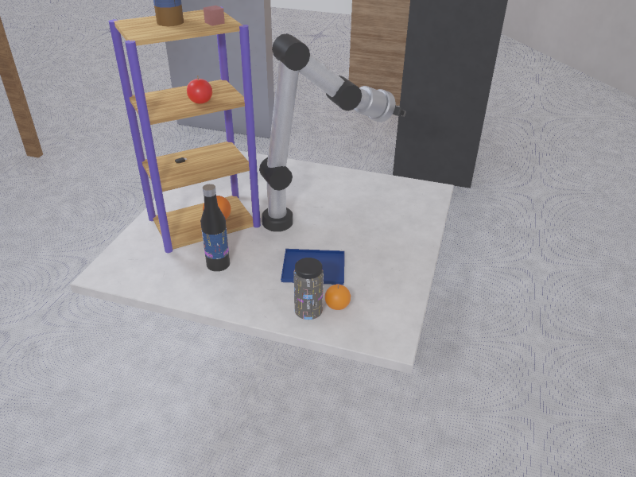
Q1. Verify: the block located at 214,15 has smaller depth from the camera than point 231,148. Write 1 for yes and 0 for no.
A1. 1

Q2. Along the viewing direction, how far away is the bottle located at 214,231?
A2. about 1.37 m

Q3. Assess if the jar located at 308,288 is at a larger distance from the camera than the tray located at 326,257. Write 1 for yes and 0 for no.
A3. 0

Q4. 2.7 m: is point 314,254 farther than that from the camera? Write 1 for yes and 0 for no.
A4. 0

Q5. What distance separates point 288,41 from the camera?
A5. about 1.31 m

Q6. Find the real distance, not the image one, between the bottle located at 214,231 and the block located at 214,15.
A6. about 0.49 m

